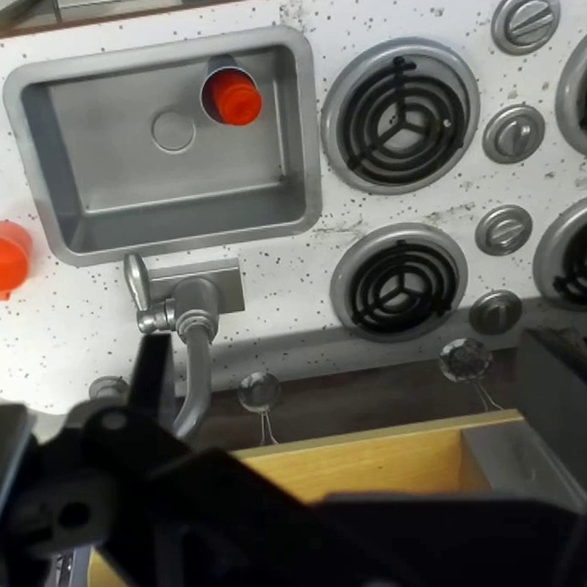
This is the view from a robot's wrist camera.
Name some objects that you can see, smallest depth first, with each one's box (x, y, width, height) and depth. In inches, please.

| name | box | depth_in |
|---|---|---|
| orange plastic cup | [207, 68, 55, 58] | 19.4 |
| black coil stove burner | [338, 56, 129, 130] | 20.7 |
| silver faucet | [124, 253, 99, 185] | 21.7 |
| metal sink | [4, 27, 317, 238] | 23.9 |
| black coil stove burner | [349, 240, 110, 95] | 24.0 |
| silver stove knob | [469, 290, 54, 45] | 25.3 |

